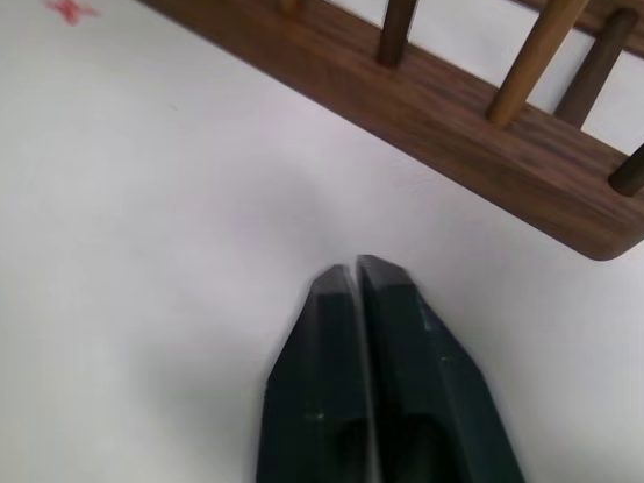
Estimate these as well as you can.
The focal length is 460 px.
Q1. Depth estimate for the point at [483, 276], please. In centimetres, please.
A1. The camera is 13.0 centimetres from the point at [483, 276].

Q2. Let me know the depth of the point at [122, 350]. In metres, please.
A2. Somewhere near 0.111 metres.

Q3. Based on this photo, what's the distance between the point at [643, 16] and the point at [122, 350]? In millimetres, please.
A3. 221 millimetres or so.

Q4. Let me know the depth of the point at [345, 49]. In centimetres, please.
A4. Somewhere near 14.7 centimetres.

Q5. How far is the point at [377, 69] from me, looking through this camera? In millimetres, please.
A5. That's 144 millimetres.

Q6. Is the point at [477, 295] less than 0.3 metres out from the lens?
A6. Yes

